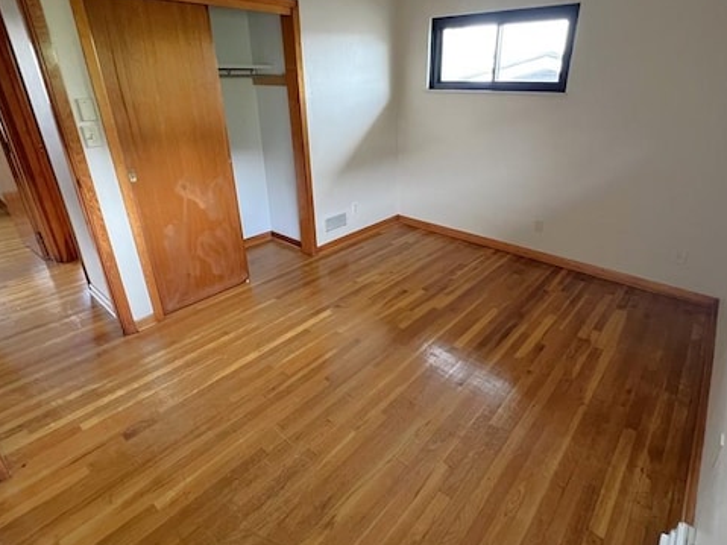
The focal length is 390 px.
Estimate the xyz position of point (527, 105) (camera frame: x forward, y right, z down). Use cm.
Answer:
(297, 132, -135)

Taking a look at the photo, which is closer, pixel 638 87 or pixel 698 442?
pixel 698 442

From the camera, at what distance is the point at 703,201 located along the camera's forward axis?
241 cm

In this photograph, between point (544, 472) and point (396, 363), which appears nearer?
point (544, 472)

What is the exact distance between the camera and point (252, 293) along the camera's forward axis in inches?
121

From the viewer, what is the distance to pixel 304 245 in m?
3.67

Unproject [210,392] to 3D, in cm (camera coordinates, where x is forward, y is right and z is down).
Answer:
(215, -80, 62)

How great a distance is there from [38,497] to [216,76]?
7.94ft

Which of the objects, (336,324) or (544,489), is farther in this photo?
(336,324)

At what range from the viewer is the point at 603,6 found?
2410 mm

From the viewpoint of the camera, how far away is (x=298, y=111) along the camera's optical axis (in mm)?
3115

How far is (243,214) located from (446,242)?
2005 mm

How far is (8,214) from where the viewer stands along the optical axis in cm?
493

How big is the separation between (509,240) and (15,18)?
3.65 m

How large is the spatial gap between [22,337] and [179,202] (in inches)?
50.9

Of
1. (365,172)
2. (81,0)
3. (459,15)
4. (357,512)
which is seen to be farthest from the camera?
(365,172)

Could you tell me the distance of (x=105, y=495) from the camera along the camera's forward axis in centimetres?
167

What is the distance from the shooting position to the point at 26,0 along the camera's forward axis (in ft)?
6.00

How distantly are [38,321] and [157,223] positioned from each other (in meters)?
1.10

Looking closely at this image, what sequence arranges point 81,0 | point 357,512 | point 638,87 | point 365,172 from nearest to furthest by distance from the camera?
point 357,512
point 81,0
point 638,87
point 365,172

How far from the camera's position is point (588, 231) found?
3.01 meters

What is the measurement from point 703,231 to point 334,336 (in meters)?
2.57

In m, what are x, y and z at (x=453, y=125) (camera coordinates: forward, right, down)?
(3.49, 0.84, -1.38)
